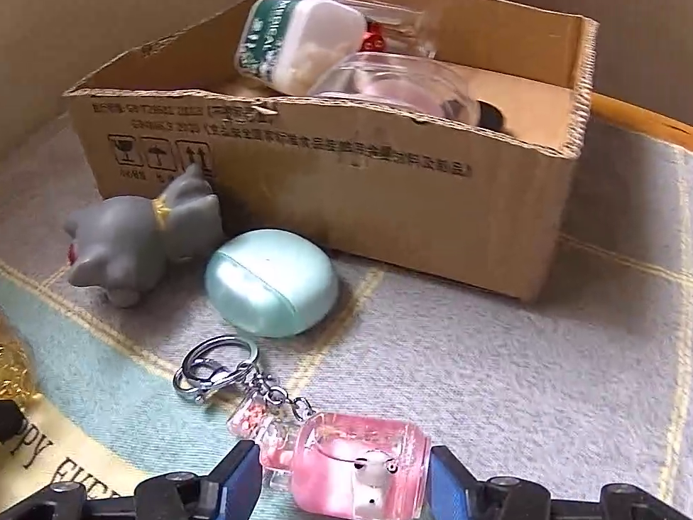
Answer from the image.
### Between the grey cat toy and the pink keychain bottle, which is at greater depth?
The grey cat toy

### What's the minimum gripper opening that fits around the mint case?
Around 4.9 centimetres

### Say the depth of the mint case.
Around 21.0 centimetres

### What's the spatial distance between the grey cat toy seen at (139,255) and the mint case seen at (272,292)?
Around 6.1 centimetres

